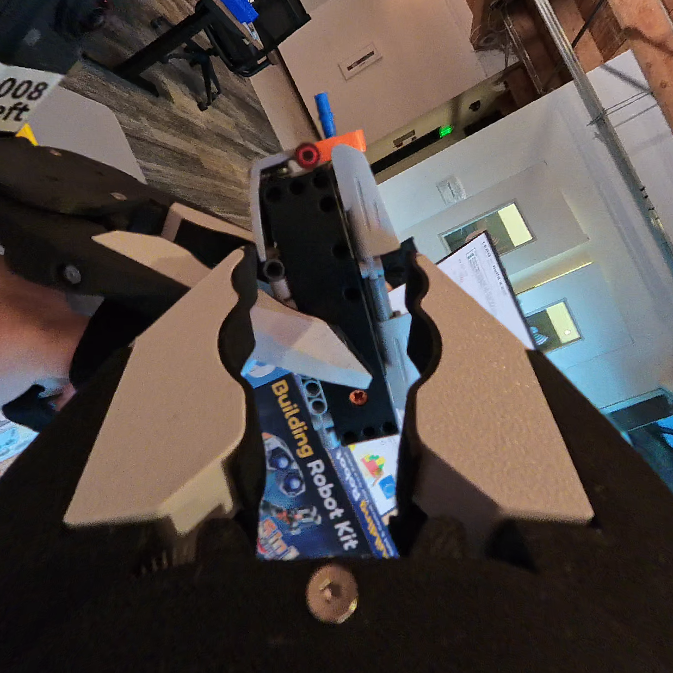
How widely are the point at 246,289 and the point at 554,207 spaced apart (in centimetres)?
482.9

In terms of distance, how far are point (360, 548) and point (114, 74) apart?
2.627 m

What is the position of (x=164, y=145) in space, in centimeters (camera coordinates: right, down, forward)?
(-98.0, -109.2, 238.9)

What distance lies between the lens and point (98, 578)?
59 millimetres

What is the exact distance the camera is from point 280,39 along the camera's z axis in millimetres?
2729

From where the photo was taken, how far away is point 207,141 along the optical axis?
2952 mm

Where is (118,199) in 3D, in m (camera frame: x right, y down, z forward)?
(-0.083, -0.052, 0.162)

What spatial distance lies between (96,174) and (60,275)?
2.84 inches

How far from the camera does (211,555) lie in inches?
2.37

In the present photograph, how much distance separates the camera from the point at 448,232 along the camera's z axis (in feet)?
14.958

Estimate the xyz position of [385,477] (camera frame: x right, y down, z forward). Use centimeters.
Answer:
(7.0, 19.8, 65.4)

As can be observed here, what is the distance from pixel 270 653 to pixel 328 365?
10.5cm

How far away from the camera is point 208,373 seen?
8.7 cm

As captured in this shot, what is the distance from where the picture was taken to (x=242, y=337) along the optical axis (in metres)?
0.104

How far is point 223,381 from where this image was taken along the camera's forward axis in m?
0.085

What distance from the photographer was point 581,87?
3.737m

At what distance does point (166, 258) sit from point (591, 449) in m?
0.130

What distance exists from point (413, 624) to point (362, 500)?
0.500 meters
